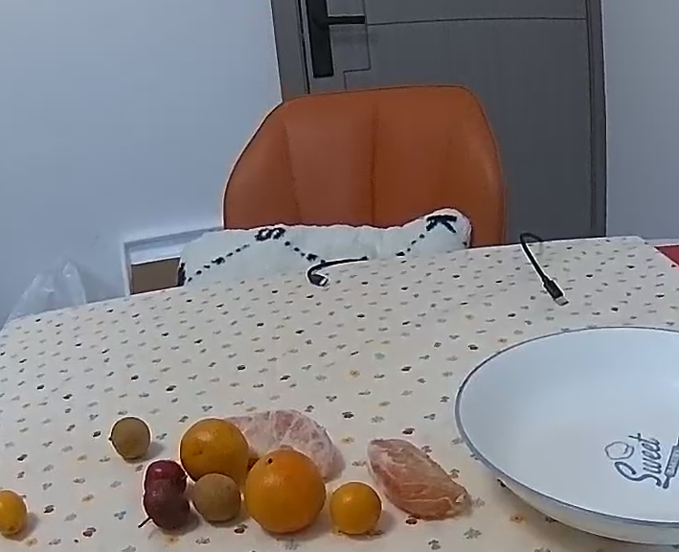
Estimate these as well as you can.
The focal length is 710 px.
Question: Where along the depth axis is the point at (523, 540), counting from the camera, in feet?
Answer: 1.0 ft.

Question: Which object has the greater depth, the point at (532, 10) or the point at (477, 140)?
Answer: The point at (532, 10).

Question: Does the point at (606, 197) or the point at (219, 433) sit farther from the camera?
Answer: The point at (606, 197).

Question: How far from the camera would you say the point at (622, 160) is, in feet?
Answer: 6.2 ft.

Question: how far between the point at (532, 10) and the point at (622, 160)
(Unit: feet)
Answer: 1.6 ft.

Question: What's the length of the vector from the point at (523, 540) to the point at (97, 103), in feet?
Answer: 6.0 ft.

Question: The point at (97, 103) — depth, in feet?
Answer: 6.2 ft.

Question: Give the 3D distance separating the point at (606, 197) and the point at (219, 433). (Unit: feet)
Answer: 6.2 ft.

